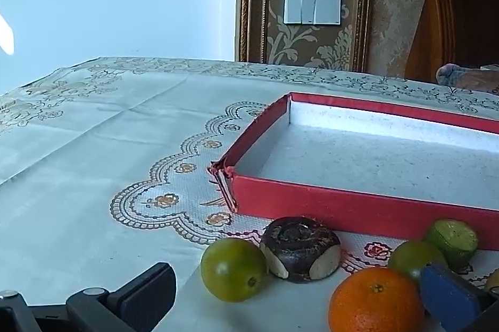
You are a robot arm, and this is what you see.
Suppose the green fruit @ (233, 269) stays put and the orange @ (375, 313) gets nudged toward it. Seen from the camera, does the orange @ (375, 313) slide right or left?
left
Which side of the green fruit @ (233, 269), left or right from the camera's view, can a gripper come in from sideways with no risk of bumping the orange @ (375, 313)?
left
